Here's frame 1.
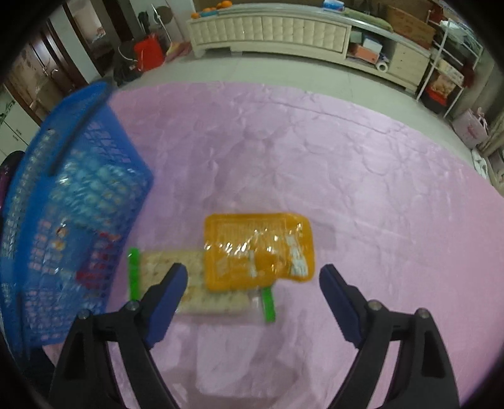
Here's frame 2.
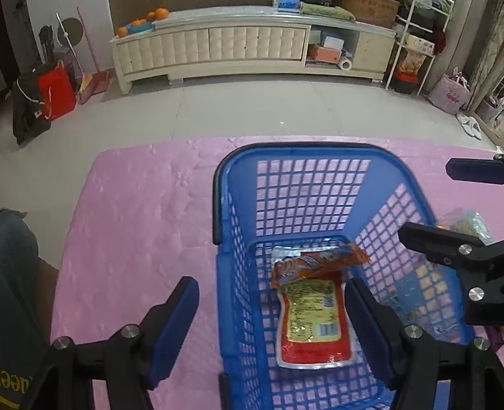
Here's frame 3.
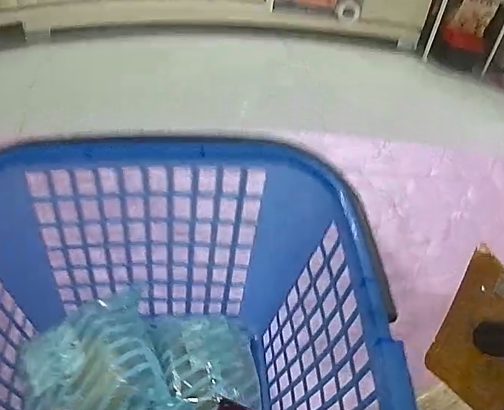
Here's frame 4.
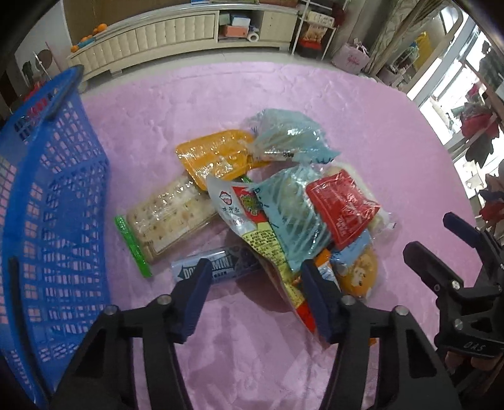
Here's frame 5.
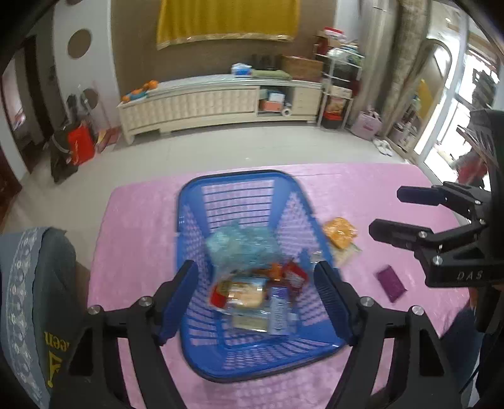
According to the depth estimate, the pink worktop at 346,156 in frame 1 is 0.184 meters from the camera.
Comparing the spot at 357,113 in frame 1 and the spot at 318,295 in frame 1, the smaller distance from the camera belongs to the spot at 318,295 in frame 1.
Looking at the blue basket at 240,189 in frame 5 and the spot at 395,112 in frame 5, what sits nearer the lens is the blue basket at 240,189 in frame 5.
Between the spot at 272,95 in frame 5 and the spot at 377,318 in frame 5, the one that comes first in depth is the spot at 377,318 in frame 5.
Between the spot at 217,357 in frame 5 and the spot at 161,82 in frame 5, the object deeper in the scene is the spot at 161,82 in frame 5.
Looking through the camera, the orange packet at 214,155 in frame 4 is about 0.165 meters away.
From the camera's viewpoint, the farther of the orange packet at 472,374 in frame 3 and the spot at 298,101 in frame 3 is the spot at 298,101 in frame 3.
